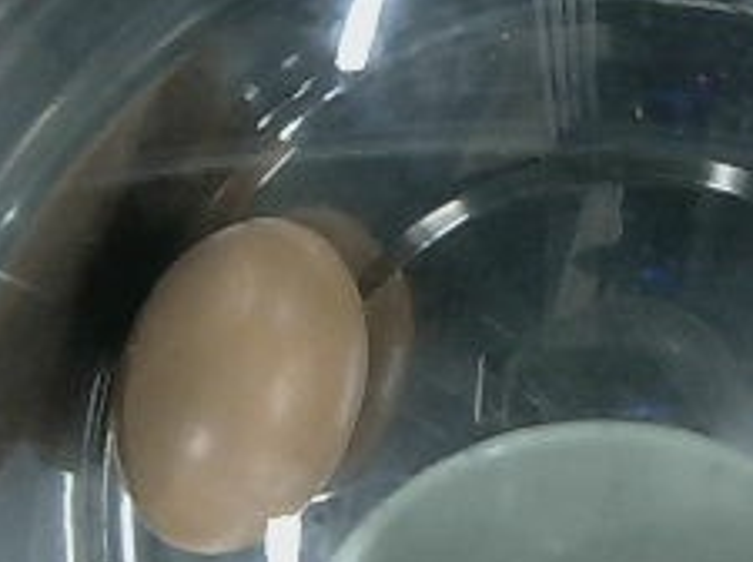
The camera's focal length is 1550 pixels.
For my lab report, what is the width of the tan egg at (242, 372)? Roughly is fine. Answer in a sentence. The tan egg at (242, 372) has a width of 4 centimeters.
